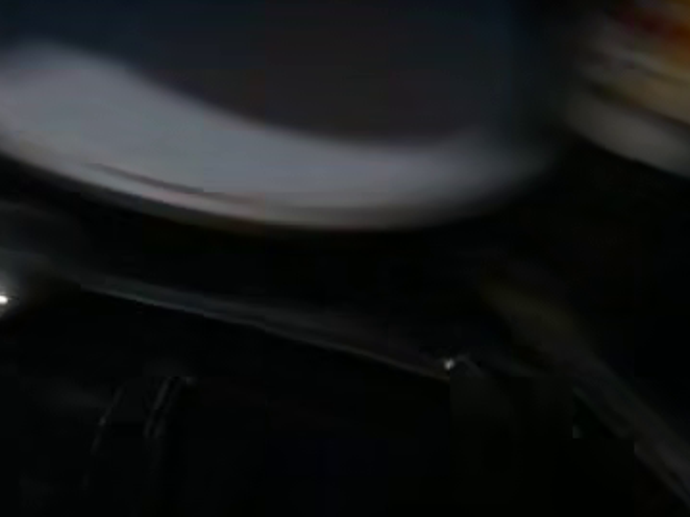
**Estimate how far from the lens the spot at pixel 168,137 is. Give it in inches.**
11.5 inches.

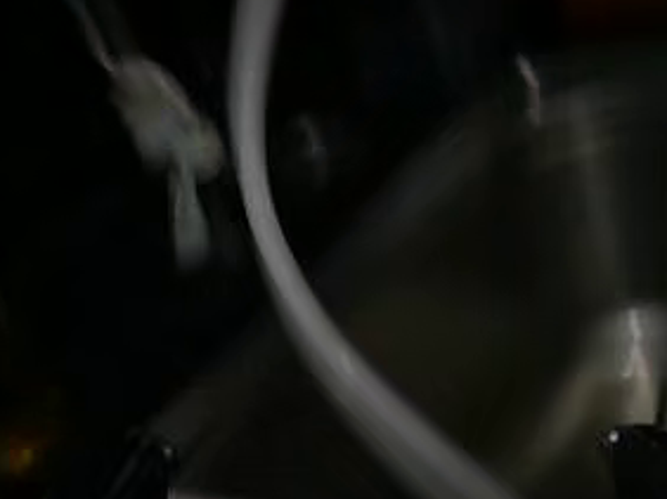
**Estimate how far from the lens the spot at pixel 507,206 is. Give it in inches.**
23.0 inches.

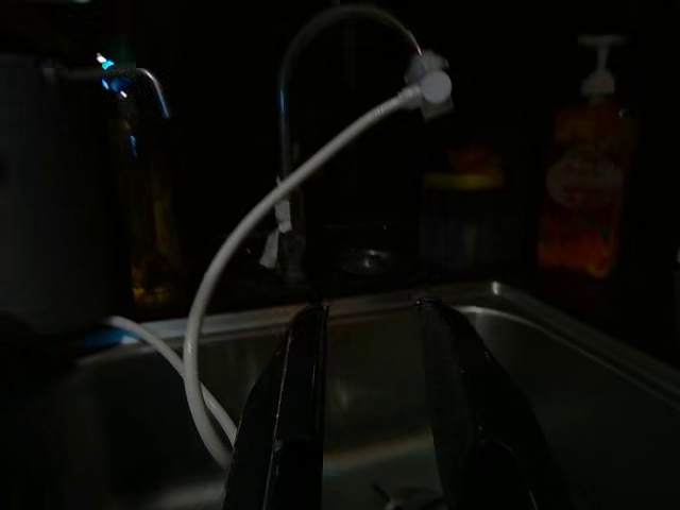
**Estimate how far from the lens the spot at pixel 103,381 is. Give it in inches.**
17.0 inches.

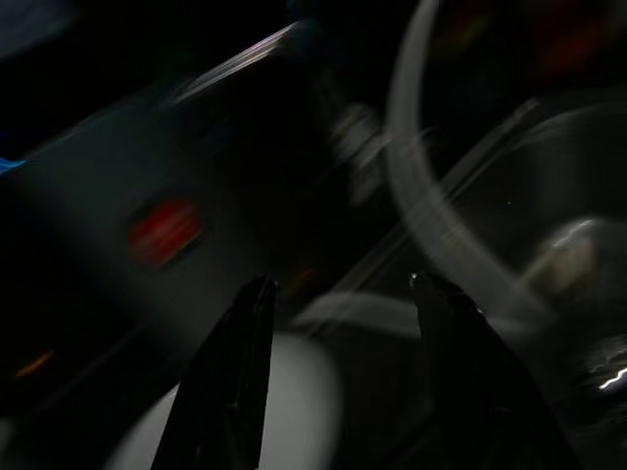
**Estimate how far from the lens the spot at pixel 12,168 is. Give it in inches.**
10.5 inches.

